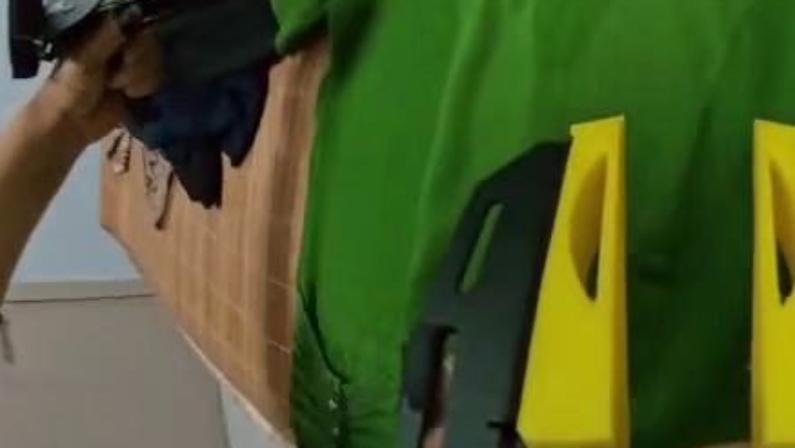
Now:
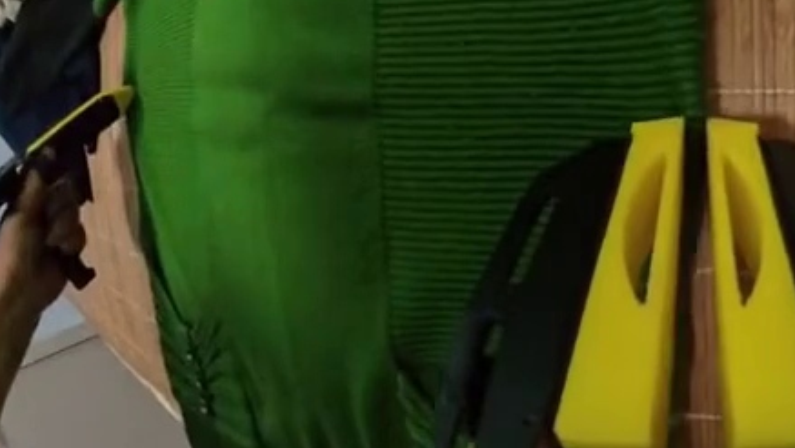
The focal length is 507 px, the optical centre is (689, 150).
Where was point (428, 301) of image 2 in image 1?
[685, 420]
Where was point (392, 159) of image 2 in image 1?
[680, 306]
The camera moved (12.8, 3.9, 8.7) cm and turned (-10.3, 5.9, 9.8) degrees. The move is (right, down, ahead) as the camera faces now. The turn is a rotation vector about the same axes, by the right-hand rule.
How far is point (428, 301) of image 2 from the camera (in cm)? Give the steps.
Same point in image 1: (685, 420)
Lens distortion: too large to triangulate
Estimated depth ~ 24.1 cm
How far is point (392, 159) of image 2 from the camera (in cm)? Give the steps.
Same point in image 1: (680, 306)
Lens distortion: too large to triangulate
Estimated depth ~ 23.7 cm
